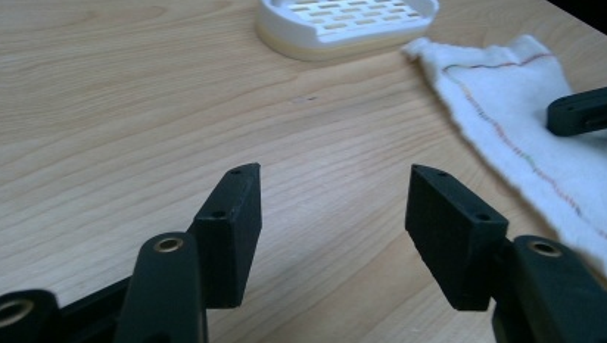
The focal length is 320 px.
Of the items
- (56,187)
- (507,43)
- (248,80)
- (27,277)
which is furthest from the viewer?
(507,43)

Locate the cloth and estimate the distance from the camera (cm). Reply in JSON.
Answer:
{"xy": [551, 142], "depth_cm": 21.6}

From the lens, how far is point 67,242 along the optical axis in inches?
4.63

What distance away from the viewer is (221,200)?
7.7cm

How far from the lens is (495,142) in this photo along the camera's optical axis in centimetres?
20.9

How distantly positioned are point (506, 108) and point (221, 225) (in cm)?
23.8

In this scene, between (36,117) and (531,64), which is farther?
(531,64)

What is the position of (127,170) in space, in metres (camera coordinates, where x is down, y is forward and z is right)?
(-0.001, 0.141, -0.078)

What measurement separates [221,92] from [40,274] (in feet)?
0.388

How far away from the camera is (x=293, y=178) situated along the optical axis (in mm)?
159

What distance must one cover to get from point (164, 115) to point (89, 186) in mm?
50

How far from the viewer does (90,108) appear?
15.6 centimetres

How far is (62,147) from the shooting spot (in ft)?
0.459

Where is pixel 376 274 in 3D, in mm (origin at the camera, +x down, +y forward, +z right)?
(44, 137, 31)

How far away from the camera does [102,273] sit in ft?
0.375

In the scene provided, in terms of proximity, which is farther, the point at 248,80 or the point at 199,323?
the point at 248,80

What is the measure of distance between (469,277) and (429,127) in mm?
154

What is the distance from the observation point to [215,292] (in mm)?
74
